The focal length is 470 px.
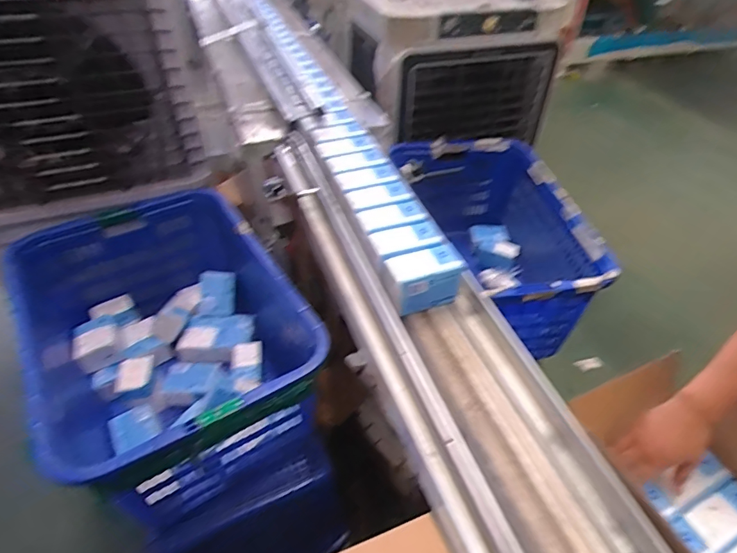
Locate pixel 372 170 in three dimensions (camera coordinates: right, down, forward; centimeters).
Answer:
(1.0, -22.1, 97.2)

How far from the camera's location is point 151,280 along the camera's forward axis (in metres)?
1.367

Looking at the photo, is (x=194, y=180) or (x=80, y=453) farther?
(x=194, y=180)

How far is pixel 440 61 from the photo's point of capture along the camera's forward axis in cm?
145.6

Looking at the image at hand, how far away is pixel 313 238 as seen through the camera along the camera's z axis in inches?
39.14

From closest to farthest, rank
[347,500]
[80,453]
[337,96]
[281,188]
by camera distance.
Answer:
[281,188] → [80,453] → [337,96] → [347,500]

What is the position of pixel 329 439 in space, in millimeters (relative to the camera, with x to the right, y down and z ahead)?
(-116, 497, 1440)

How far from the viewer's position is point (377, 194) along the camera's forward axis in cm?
91.6

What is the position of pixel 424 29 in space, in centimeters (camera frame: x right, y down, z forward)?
(17.4, -74.9, 140.9)

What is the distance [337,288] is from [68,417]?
0.777 m

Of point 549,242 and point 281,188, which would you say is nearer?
point 281,188

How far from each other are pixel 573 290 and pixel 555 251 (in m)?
0.359

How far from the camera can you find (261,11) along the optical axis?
5.412 feet

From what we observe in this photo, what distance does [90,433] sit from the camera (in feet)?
3.659

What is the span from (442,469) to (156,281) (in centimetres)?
106.7

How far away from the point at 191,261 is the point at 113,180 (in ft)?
0.965

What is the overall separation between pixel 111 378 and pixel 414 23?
1286 mm

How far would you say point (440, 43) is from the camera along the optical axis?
1441mm

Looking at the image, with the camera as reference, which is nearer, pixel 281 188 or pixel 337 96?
pixel 281 188

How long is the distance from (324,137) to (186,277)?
64.2 centimetres

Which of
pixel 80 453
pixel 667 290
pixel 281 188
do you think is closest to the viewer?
pixel 281 188

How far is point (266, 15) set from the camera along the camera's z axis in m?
1.650

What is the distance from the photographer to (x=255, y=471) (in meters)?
1.085
